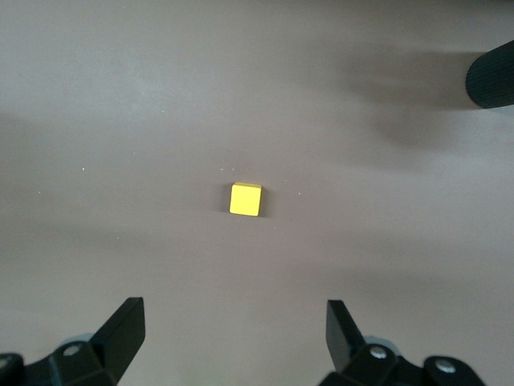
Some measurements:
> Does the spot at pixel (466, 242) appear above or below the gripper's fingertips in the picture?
above
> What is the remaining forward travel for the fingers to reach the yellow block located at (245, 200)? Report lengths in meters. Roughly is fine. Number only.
0.38
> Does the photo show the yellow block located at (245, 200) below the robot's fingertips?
no
